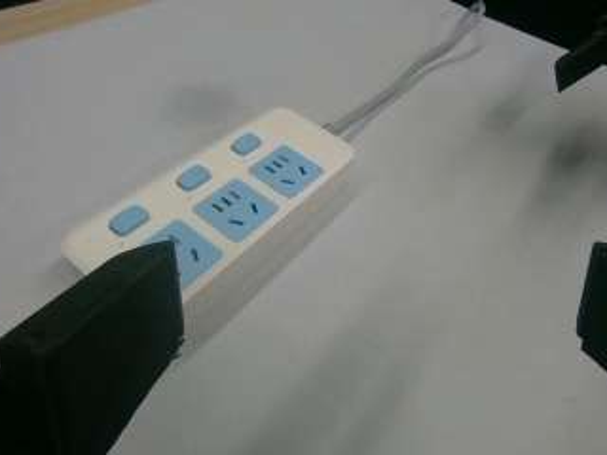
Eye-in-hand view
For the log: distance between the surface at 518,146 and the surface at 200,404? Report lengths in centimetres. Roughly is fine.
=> 31
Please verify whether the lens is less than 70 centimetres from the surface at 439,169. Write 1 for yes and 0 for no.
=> 1
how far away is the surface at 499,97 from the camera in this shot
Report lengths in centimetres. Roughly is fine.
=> 38
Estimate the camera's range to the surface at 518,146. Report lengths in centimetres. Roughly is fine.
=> 34
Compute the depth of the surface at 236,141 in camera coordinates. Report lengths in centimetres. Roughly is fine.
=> 26
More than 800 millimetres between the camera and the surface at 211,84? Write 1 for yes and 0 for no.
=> 0
